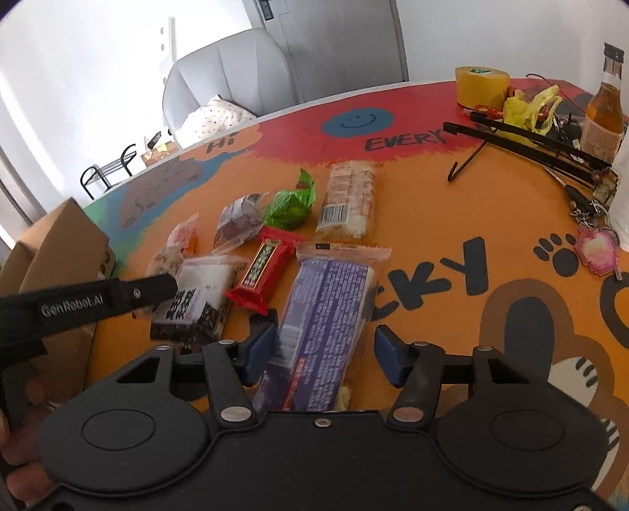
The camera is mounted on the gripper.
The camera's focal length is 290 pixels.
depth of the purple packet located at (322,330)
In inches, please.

About 5.2 in.

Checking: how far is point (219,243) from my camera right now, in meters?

Looks like 0.234 m.

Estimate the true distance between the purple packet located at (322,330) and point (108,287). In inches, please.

Around 4.1 in, point to point.

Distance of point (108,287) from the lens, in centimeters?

About 11.0 cm.

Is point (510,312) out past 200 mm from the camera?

No

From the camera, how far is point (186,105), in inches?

That's 32.8 in.

